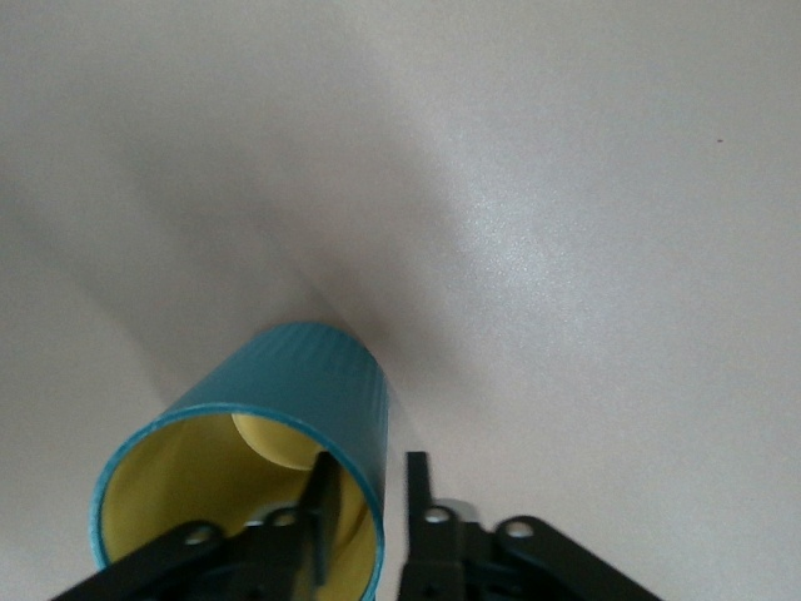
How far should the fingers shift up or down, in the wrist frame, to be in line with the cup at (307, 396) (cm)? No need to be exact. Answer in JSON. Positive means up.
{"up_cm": 3}

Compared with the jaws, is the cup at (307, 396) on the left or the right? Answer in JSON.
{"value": "left"}

